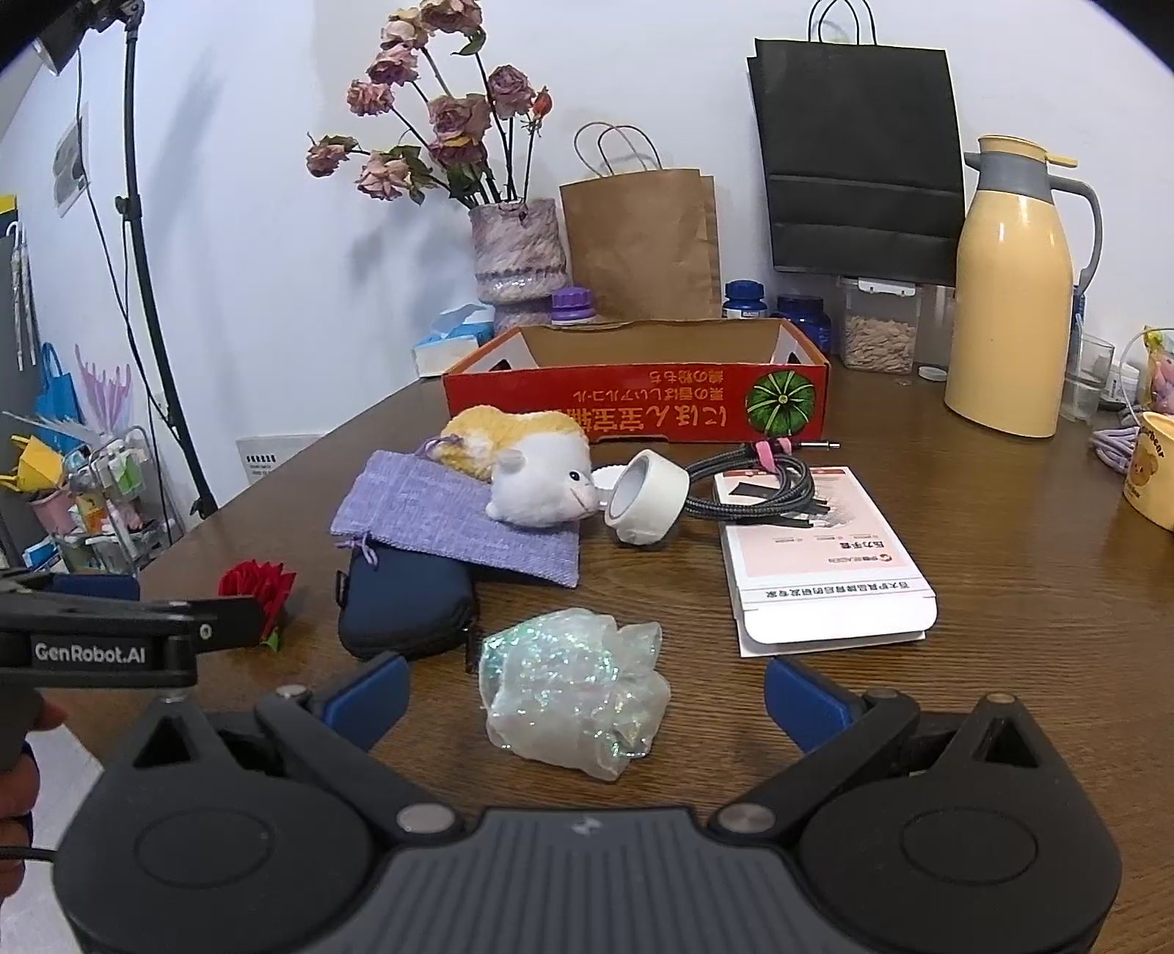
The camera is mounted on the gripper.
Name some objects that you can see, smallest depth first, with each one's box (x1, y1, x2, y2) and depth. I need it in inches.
1. iridescent plastic bag: [479, 608, 671, 781]; 6.6 in
2. white cardboard box: [715, 467, 937, 657]; 9.4 in
3. red artificial rose: [218, 560, 296, 643]; 10.7 in
4. black coiled cable: [683, 445, 815, 522]; 11.4 in
5. white tape roll: [605, 450, 690, 545]; 11.6 in
6. plush hamster toy: [429, 406, 599, 528]; 11.8 in
7. purple fabric pouch: [330, 451, 579, 587]; 12.1 in
8. red cardboard box: [443, 319, 829, 443]; 16.2 in
9. black paper bag: [749, 27, 964, 285]; 18.6 in
10. brown paper bag: [561, 146, 721, 321]; 25.9 in

